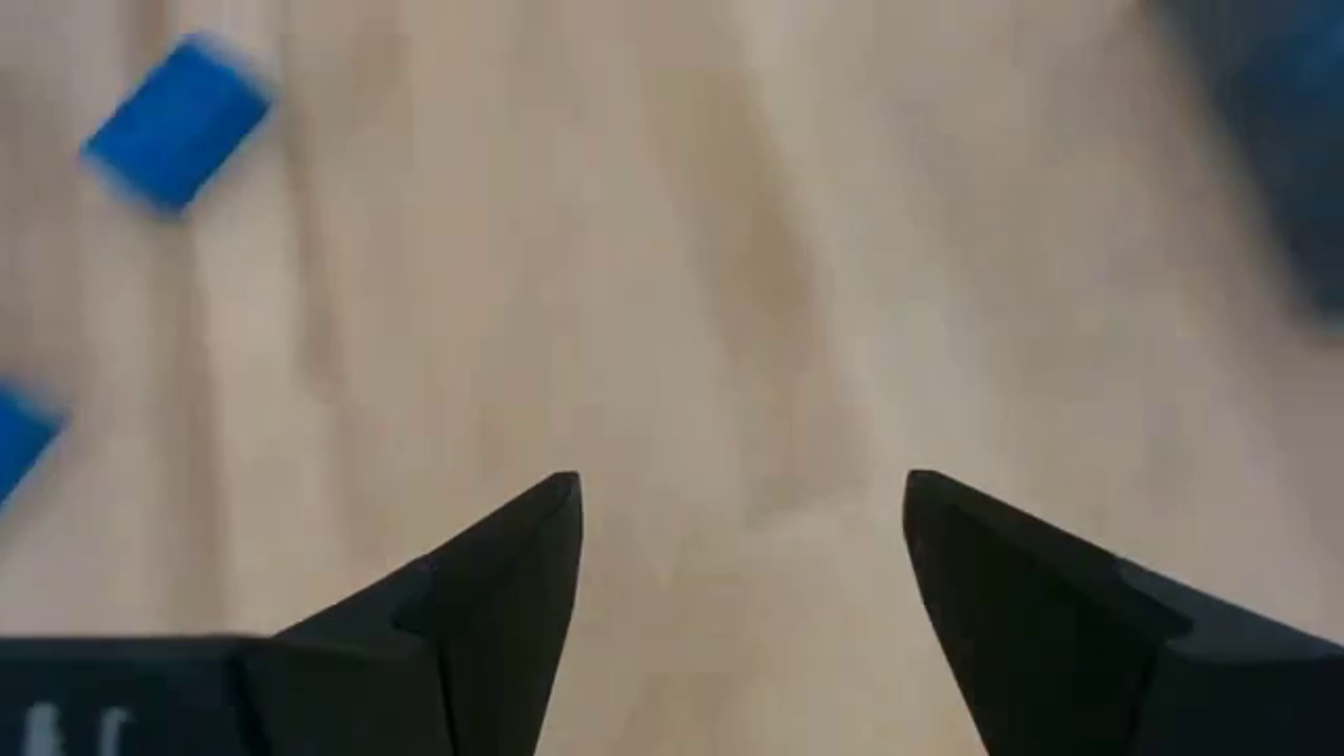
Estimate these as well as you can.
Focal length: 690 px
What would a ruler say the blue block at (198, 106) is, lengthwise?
61 millimeters
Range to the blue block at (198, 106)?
259 millimeters
